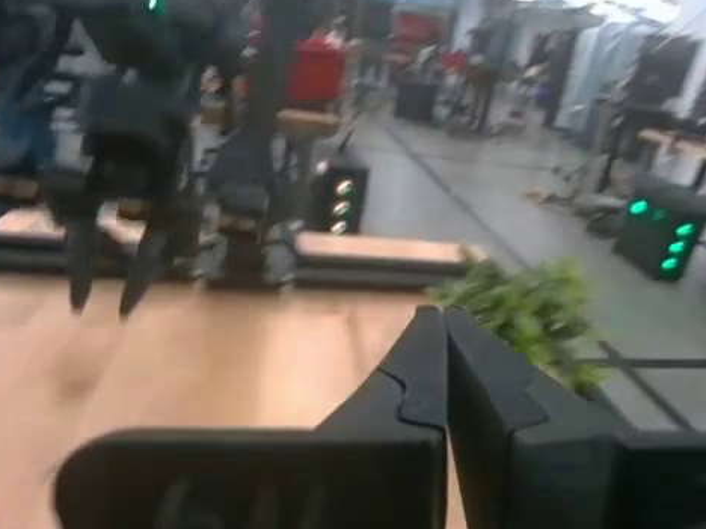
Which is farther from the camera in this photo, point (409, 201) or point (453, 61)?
point (453, 61)

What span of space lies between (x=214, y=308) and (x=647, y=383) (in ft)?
6.833

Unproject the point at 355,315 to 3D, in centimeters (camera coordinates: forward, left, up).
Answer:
(61.6, -0.4, -6.4)

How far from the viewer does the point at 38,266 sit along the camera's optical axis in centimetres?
60.6

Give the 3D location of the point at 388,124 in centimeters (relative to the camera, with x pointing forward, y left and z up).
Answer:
(555.6, -41.7, 160.5)

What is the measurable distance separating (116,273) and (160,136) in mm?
368

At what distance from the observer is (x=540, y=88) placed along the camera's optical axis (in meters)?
5.144

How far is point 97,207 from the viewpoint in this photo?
1.082ft

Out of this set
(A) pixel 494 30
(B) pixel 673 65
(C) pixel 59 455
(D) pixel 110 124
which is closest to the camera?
(D) pixel 110 124

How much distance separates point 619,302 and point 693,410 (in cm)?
92.0

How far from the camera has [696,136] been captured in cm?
319.8

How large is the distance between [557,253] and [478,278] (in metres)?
3.097

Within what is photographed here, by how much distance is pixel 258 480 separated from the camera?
0.035 metres

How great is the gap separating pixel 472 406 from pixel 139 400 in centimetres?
43.3

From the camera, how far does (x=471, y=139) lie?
5.408m

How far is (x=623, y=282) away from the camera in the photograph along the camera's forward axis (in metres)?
2.977

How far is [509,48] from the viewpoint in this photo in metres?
5.084

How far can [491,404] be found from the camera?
6.7 cm

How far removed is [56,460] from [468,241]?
306.6cm

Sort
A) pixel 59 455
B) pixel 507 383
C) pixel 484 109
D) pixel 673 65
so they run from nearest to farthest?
pixel 507 383 → pixel 59 455 → pixel 673 65 → pixel 484 109

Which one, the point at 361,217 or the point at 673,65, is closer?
the point at 361,217

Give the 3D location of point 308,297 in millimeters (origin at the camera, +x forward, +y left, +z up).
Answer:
(640, 56, -42)

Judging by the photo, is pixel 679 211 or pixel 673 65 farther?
pixel 673 65
